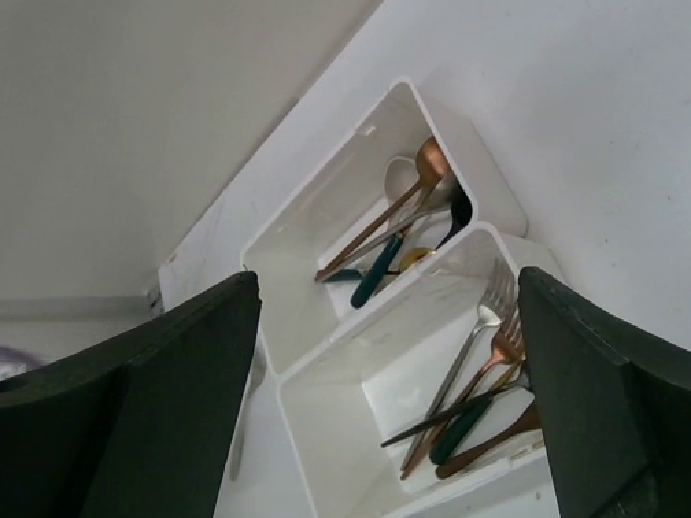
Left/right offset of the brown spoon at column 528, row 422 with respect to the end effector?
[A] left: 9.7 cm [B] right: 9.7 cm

B

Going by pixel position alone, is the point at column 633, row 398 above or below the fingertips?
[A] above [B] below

B

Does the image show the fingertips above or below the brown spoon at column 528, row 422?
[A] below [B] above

B

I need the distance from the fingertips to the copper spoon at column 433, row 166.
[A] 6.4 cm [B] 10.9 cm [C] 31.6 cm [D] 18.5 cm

C

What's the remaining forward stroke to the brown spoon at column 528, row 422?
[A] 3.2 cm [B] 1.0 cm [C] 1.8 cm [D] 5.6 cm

D

